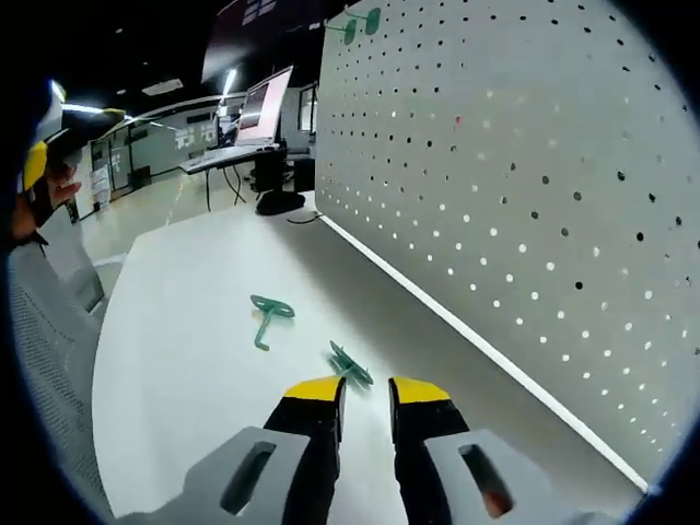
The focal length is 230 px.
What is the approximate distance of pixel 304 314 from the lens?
0.685ft

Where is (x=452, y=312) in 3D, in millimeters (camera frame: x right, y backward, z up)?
(84, -207, -42)

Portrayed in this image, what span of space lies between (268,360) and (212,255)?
0.668 ft

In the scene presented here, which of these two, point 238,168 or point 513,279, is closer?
point 513,279

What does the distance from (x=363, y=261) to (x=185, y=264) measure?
0.254 meters

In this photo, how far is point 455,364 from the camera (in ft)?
0.561

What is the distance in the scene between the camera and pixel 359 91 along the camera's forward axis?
0.220m

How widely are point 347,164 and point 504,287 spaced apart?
241mm

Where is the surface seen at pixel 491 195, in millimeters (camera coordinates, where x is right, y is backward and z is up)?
(93, -144, 53)

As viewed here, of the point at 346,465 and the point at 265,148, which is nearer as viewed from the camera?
the point at 346,465

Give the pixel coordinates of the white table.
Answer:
(175, 383)

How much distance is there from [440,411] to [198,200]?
4.042 meters

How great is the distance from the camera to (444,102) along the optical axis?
5.70 inches

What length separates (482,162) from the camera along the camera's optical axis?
0.461ft

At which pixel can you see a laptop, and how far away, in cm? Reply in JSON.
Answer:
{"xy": [257, 120], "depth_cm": 56.6}

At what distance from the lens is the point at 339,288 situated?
0.245 meters

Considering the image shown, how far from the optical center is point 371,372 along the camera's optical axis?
0.163 metres

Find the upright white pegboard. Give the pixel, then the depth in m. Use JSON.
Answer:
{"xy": [525, 164], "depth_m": 0.114}

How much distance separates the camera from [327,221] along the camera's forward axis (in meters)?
0.390

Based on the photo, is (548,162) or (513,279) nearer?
(548,162)
